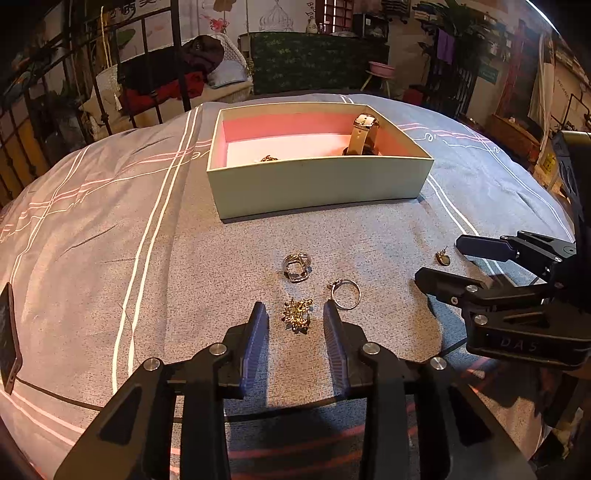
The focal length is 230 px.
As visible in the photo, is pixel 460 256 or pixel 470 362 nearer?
pixel 470 362

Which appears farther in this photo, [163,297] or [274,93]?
[274,93]

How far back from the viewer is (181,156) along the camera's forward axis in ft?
0.893

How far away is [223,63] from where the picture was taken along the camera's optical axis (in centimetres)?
113.3

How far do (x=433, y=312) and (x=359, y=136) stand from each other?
0.181 m

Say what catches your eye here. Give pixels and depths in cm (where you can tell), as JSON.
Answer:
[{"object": "thin ring", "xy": [345, 294]}, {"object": "gold flower brooch", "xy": [297, 314], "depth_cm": 13.0}, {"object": "pale green box", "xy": [318, 181], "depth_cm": 17.1}, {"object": "earring", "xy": [442, 257], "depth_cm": 15.7}, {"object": "beige-strapped watch", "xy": [364, 135], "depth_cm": 20.6}, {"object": "chunky silver ring", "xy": [296, 263]}]

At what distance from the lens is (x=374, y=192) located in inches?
7.53

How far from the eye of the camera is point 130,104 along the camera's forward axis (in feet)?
2.813

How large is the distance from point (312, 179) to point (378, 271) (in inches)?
3.32

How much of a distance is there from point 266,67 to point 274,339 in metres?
2.512

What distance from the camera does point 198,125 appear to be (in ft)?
1.063

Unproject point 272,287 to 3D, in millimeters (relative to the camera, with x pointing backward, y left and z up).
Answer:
(-142, 15, -24)

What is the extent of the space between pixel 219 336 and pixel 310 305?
5.7 centimetres

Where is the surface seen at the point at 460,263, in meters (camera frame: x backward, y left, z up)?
(-0.156, -0.140, -0.012)

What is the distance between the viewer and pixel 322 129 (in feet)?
0.913

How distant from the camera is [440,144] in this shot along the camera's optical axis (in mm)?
298

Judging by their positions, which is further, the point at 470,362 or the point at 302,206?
the point at 302,206

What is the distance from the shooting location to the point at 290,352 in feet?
0.376
